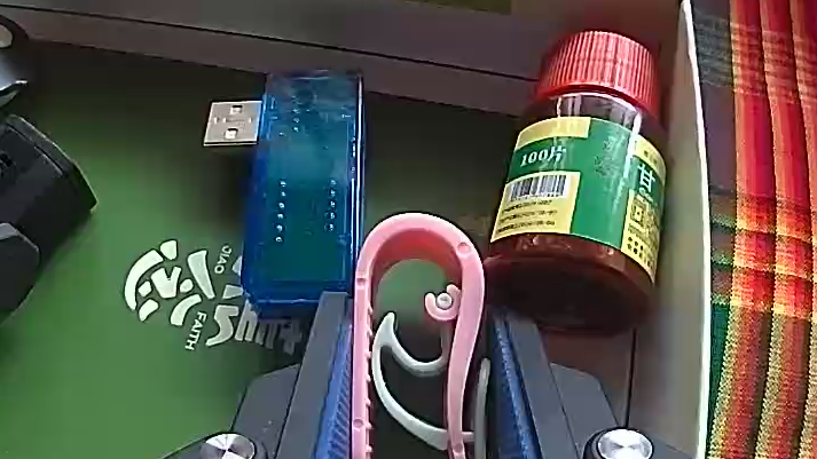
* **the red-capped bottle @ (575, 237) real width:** 2.9 cm
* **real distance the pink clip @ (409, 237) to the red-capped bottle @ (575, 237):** 3.0 cm
